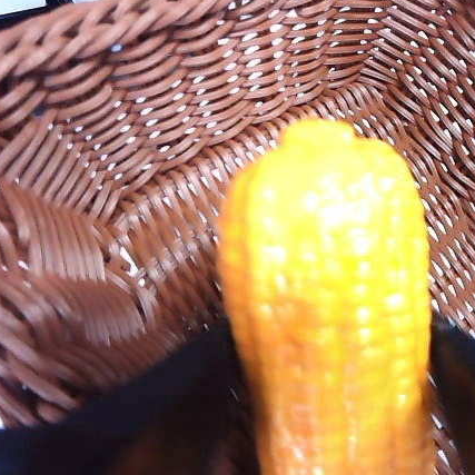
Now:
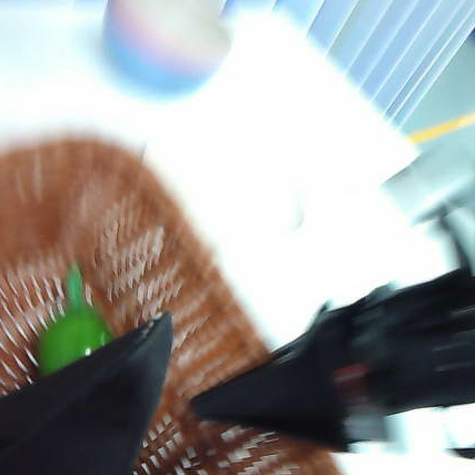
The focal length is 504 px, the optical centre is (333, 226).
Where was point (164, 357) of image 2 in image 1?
on the gripper
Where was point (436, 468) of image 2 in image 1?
out of view
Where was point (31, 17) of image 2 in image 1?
out of view
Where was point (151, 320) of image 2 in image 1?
on the gripper
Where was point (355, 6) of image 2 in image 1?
out of view
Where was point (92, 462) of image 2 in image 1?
on the gripper
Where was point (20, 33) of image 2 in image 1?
out of view
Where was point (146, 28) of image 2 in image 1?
out of view
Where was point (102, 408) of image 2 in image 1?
on the gripper
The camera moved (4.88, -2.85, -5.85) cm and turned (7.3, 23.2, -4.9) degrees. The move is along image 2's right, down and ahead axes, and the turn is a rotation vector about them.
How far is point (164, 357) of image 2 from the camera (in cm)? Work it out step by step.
Match in image 1: it moves with the camera, so can't triangulate
Depth by eye ~ 12.3 cm
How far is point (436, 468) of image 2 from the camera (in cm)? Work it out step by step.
Match in image 1: out of view, so can't triangulate
Depth by eye ~ 48.9 cm
